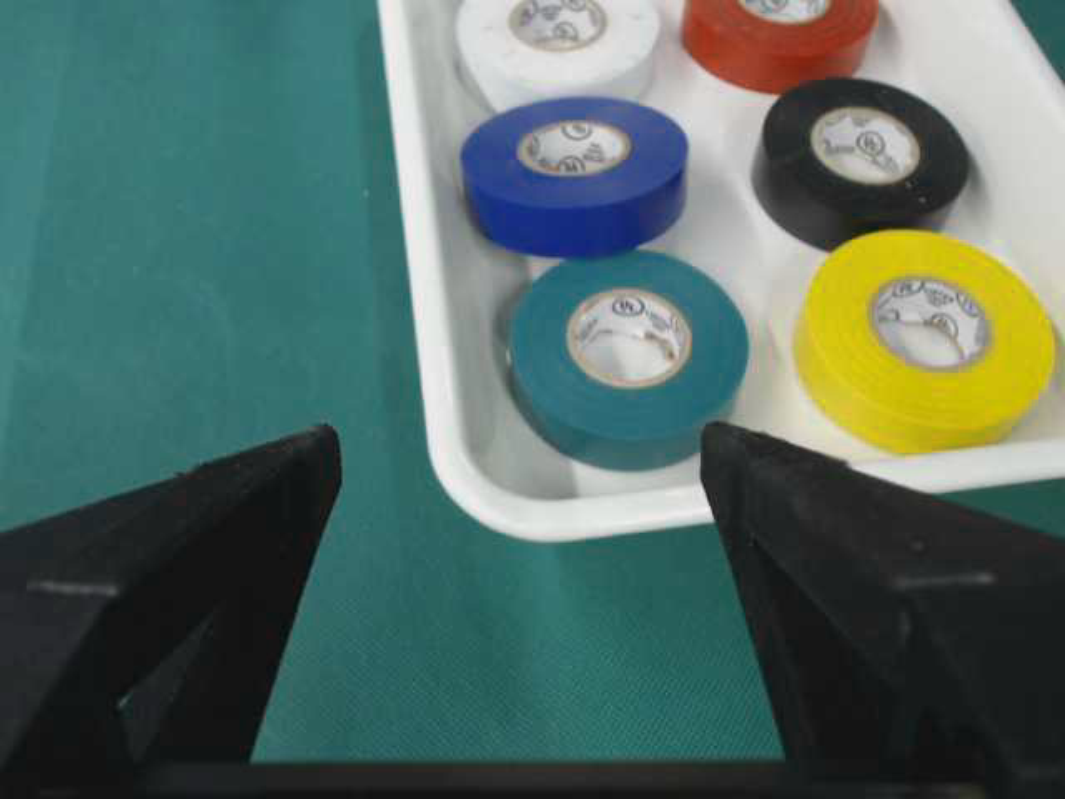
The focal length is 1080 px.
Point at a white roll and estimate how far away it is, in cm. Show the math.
Location: (530, 50)
Opposite edges: (461, 55), (651, 55)
Apparent size = 651 - 461 = 190 px
True size ≈ 6.9 cm
Depth = focal length · true size / apparent size = 1080 · 6.9 / 190 = 39.2 cm
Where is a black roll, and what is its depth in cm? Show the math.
Location: (896, 175)
Opposite edges: (752, 180), (961, 137)
Apparent size = √((961 - 752)² + (180 - 137)²) = 213 px
True size ≈ 7.2 cm
Depth = focal length · true size / apparent size = 1080 · 7.2 / 213 = 36.5 cm
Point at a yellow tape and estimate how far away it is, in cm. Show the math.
Location: (896, 275)
Opposite edges: (810, 289), (1034, 401)
Apparent size = √((1034 - 810)² + (401 - 289)²) = 250 px
True size ≈ 7.2 cm
Depth = focal length · true size / apparent size = 1080 · 7.2 / 250 = 31.1 cm
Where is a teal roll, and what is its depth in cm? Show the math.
Location: (629, 348)
Opposite edges: (511, 361), (747, 361)
Apparent size = 747 - 511 = 236 px
True size ≈ 7.0 cm
Depth = focal length · true size / apparent size = 1080 · 7.0 / 236 = 32.0 cm
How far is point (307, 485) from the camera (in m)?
0.140
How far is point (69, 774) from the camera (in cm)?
8.4
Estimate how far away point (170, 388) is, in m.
0.336
